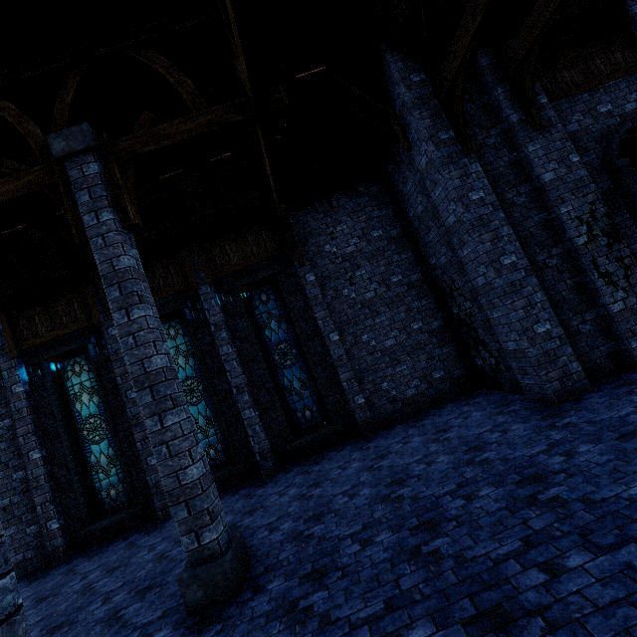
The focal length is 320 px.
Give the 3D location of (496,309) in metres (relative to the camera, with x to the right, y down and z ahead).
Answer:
(3.72, -0.20, 6.68)

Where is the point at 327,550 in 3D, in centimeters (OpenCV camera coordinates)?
(13, 316, 433)

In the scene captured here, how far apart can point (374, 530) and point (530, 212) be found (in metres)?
6.94

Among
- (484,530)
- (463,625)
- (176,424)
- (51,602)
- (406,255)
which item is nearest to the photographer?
(463,625)

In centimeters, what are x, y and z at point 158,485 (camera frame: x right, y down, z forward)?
(-440, 460, 878)

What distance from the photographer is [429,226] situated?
865 cm

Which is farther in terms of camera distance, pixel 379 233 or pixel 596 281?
pixel 379 233

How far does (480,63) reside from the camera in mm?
7109

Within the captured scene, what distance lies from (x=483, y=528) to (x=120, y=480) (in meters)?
9.77

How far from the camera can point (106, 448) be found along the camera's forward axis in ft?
30.8

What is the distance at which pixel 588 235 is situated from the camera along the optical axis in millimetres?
6523

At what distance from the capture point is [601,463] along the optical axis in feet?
12.8

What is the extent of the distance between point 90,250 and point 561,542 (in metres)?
11.6

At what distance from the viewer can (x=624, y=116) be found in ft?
23.7

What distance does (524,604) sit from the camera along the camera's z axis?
8.42 ft

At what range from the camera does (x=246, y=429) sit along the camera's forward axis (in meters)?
9.27

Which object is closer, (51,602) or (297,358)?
(51,602)

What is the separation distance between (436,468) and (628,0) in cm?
1130

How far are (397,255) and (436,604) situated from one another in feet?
27.7

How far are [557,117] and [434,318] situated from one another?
18.0ft

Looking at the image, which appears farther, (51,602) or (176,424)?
(51,602)

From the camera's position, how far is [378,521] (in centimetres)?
456

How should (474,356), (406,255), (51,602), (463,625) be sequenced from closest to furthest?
(463,625) < (51,602) < (474,356) < (406,255)
